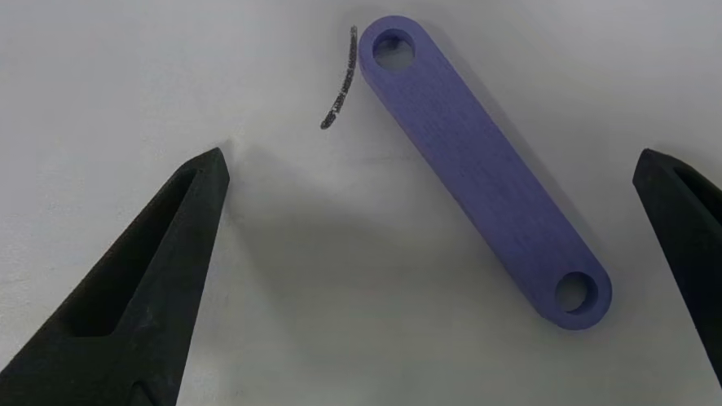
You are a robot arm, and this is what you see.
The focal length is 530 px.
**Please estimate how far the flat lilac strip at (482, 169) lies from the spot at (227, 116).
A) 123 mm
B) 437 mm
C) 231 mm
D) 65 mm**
D

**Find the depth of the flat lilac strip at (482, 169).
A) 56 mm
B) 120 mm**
B

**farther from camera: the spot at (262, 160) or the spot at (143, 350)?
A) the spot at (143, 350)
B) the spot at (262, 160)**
B

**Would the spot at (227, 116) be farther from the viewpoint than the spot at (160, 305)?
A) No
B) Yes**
B

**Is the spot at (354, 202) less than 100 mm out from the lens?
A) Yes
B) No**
B

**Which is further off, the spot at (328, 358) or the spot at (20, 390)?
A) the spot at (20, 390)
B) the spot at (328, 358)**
B

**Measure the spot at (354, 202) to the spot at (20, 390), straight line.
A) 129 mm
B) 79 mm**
B

